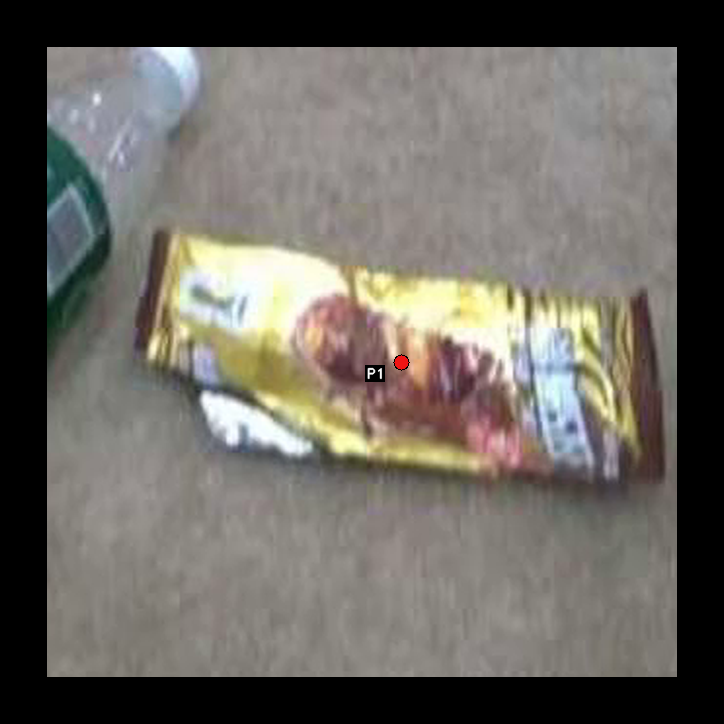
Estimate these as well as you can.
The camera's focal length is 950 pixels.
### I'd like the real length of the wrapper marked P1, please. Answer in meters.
0.208 meters

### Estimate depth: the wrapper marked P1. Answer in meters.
0.382 meters

